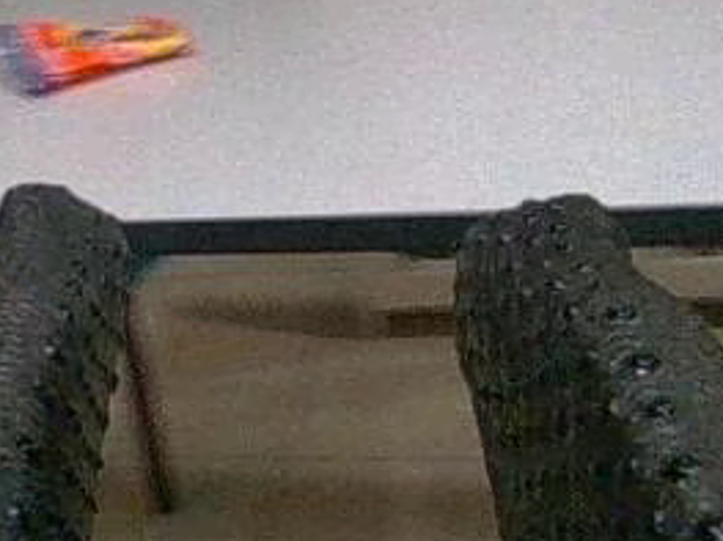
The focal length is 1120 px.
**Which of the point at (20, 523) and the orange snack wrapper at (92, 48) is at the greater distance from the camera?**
the orange snack wrapper at (92, 48)

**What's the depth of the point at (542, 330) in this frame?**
3.4 in

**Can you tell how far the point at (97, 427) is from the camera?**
3.4 in

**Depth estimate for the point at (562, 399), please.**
3.3 in

